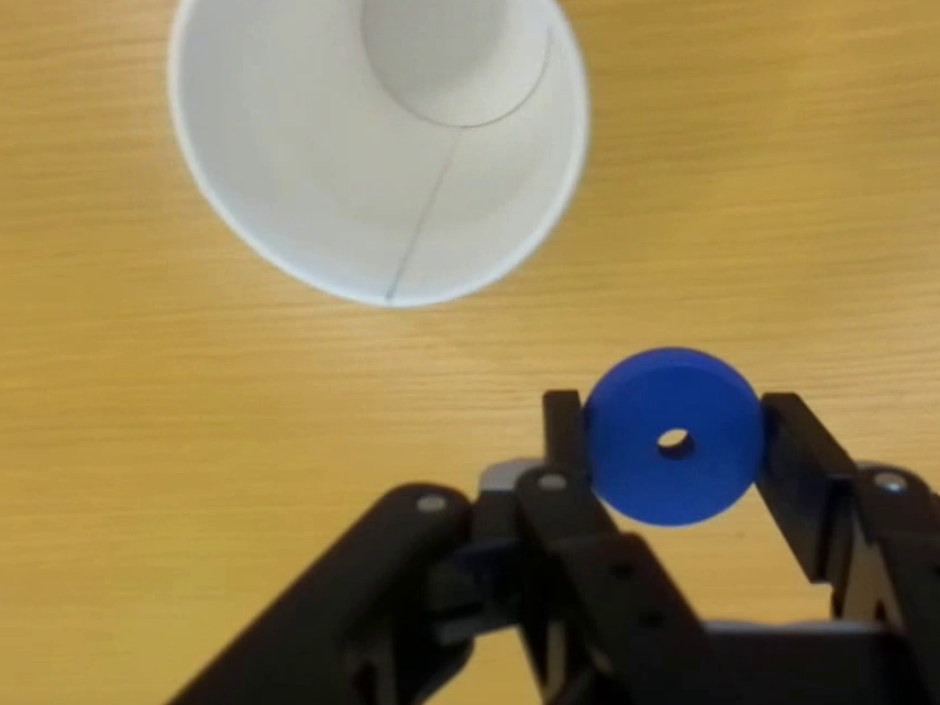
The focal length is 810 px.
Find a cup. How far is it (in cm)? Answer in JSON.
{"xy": [379, 79], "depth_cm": 27.0}
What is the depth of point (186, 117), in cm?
17.1
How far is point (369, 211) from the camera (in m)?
0.215
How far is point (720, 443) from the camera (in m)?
0.162
